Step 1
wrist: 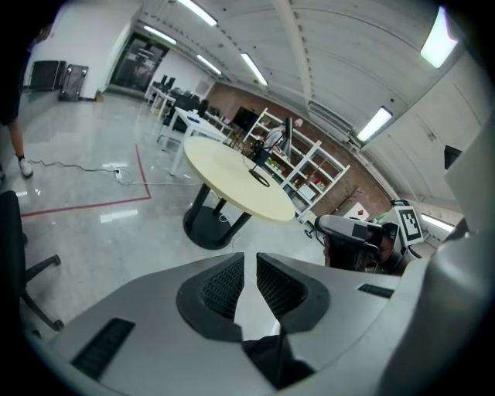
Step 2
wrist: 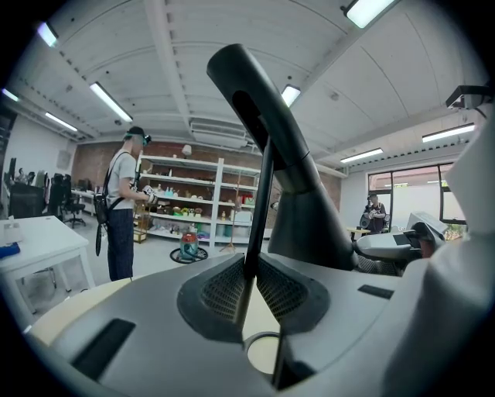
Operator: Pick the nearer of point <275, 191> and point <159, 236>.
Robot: point <159, 236>
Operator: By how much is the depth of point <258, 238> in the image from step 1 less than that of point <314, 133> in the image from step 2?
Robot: 0.73 m
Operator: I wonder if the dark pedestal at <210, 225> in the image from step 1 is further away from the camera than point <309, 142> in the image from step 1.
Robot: nope
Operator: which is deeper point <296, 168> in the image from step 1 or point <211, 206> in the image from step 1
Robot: point <296, 168> in the image from step 1
